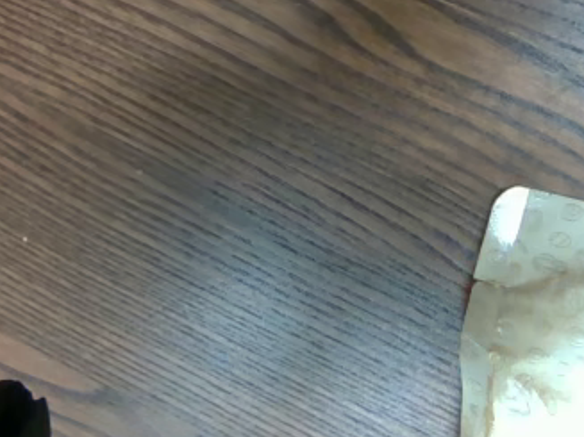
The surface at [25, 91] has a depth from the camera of 17.8 centimeters.
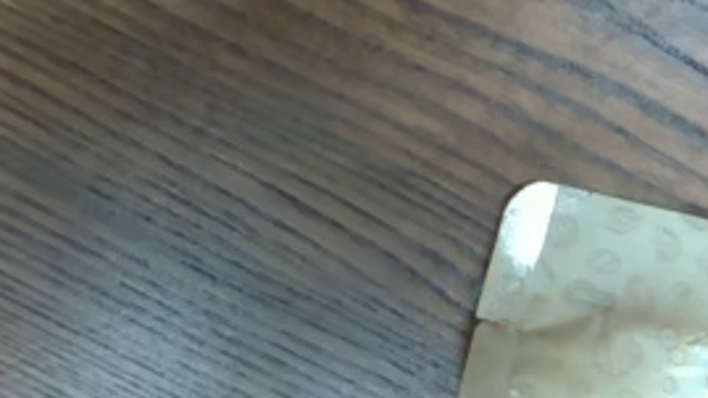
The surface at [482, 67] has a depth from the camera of 15.8 centimeters.
